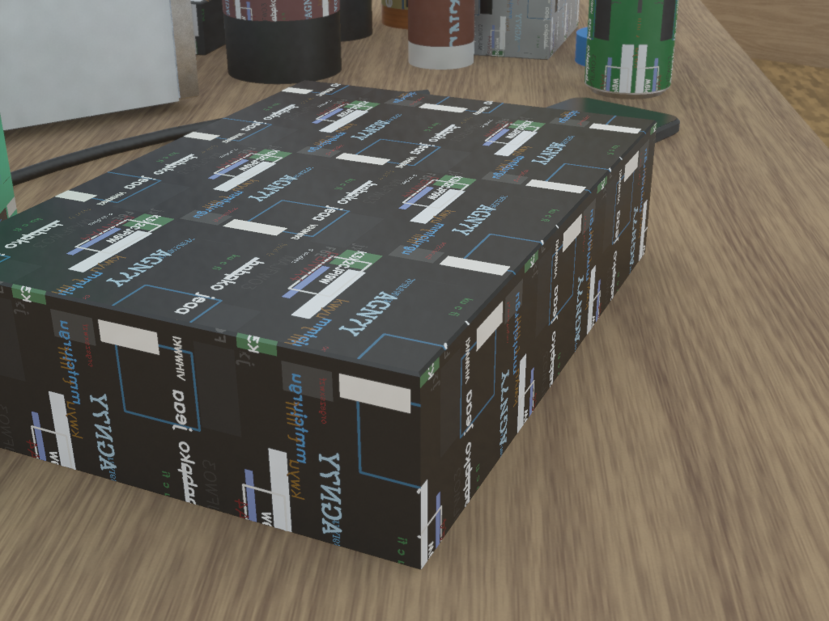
- viewer distance to the box at pixel x=320, y=305: 29.4 centimetres
- viewer distance to the surface at x=227, y=378: 28.7 centimetres
- viewer distance to the surface at x=7, y=378: 32.4 centimetres
- viewer distance to the surface at x=461, y=134: 42.9 centimetres
- viewer distance to the surface at x=231, y=231: 34.1 centimetres
- viewer distance to the surface at x=289, y=443: 28.7 centimetres
